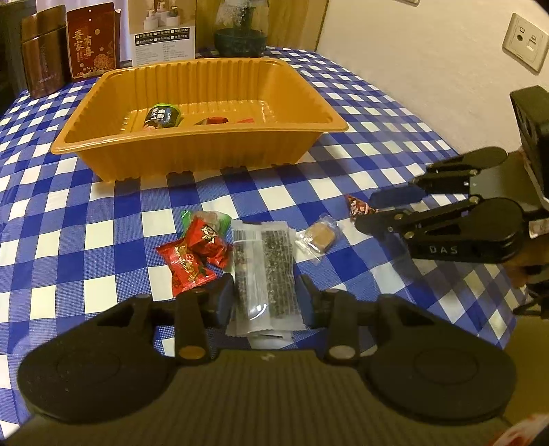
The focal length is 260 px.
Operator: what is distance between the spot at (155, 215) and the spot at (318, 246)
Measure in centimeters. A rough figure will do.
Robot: About 14 centimeters.
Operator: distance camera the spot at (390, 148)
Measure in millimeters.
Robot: About 343 millimeters from the camera.
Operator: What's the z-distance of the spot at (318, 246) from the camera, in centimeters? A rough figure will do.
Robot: About 20 centimeters.
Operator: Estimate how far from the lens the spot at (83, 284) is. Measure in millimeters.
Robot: Estimated at 152 millimeters.
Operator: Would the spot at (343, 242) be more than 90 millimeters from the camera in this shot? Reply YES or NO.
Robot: YES
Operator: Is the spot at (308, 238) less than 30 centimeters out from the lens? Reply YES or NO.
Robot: YES
